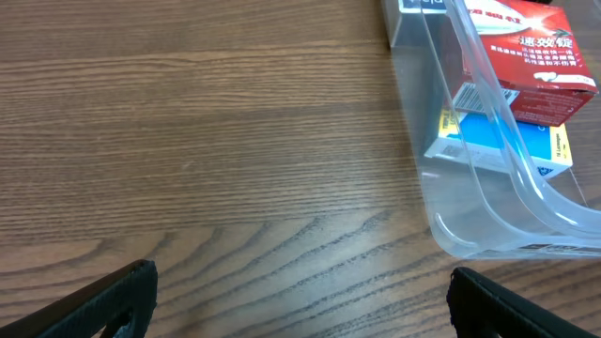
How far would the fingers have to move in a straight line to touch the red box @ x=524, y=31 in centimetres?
20.7 cm
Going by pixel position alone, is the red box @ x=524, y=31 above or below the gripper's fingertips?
above
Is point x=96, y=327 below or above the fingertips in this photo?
below
